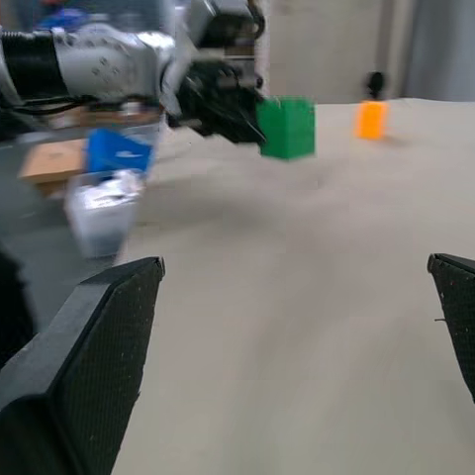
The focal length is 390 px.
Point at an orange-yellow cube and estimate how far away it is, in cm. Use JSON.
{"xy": [372, 111], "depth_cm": 50.3}
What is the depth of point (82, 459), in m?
0.061
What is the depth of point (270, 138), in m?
0.342
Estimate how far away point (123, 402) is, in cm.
7.4
